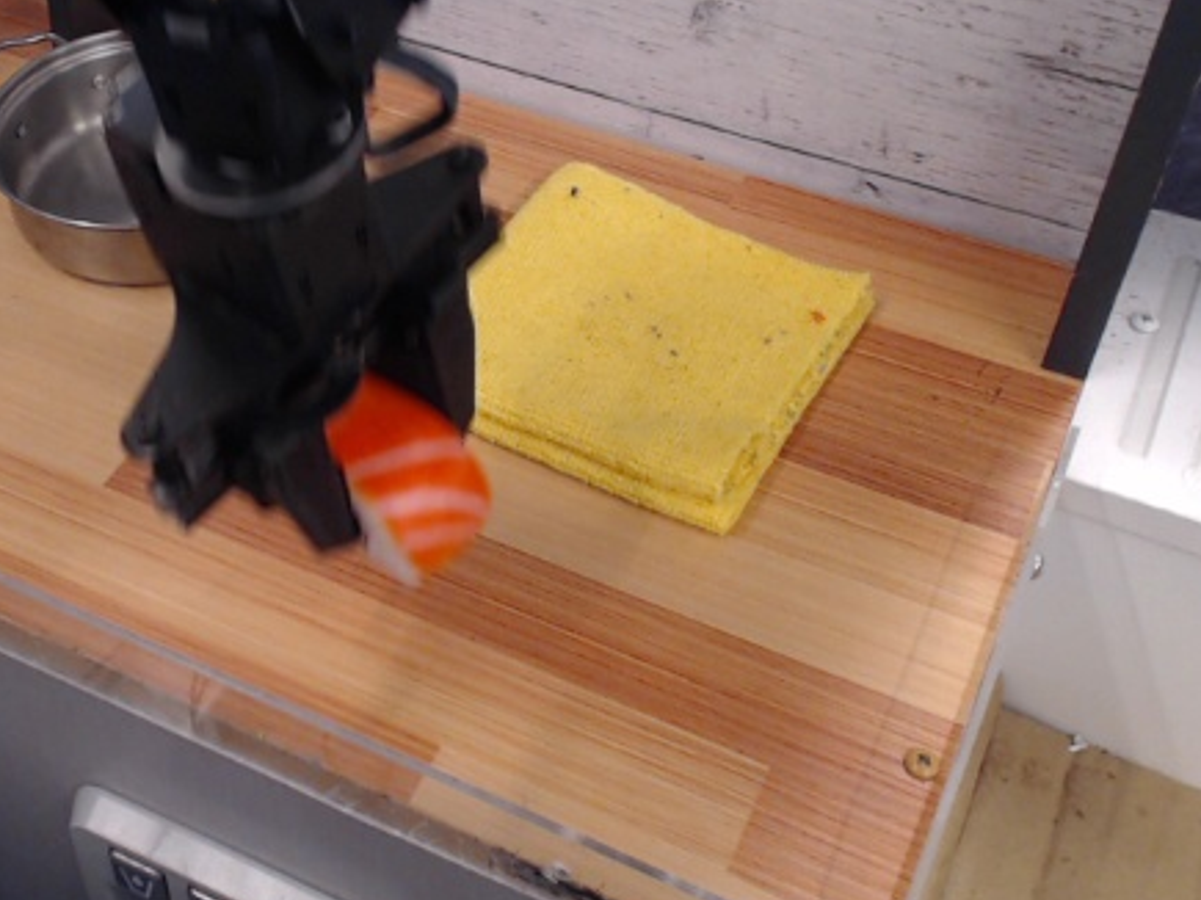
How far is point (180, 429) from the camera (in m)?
0.332
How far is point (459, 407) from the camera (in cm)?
39.0
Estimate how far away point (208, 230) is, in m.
0.329
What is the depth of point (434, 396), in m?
0.387
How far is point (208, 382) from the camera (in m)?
0.338
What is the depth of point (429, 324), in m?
0.363
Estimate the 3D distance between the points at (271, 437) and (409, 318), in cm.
4.5
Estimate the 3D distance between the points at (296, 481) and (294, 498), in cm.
0.4
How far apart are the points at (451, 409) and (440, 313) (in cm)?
3.3
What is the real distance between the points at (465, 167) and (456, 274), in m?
0.023
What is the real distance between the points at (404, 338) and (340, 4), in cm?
10.7
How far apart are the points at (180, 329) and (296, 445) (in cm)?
3.4
